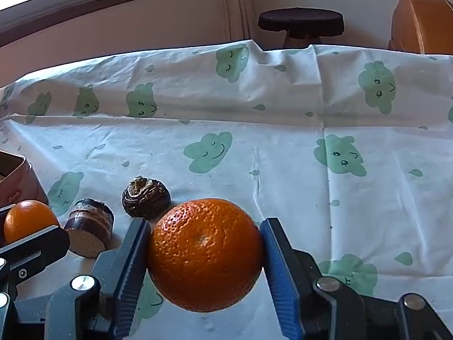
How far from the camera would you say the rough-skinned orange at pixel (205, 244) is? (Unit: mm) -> That's 100 millimetres.
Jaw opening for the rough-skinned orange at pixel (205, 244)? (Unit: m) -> Somewhere near 0.042 metres.
